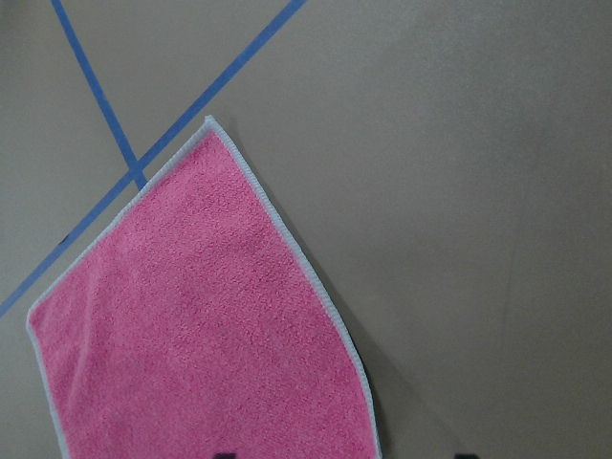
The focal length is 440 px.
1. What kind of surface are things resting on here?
A flat grey surface with blue lines
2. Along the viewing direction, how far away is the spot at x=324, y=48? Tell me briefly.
Estimated at 28.5 cm.
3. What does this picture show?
A pink cloth with a pale edge lies on a plain grey surface marked with blue lines.
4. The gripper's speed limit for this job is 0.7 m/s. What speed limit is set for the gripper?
0.7 m/s
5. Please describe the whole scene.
A bright pink cloth with a pale border is spread out on a grey surface, running off the bottom of the picture. Two blue lines cross near its upper left edge, and the right side of the surface is bare. Small dark shapes poke in at the bottom edge.
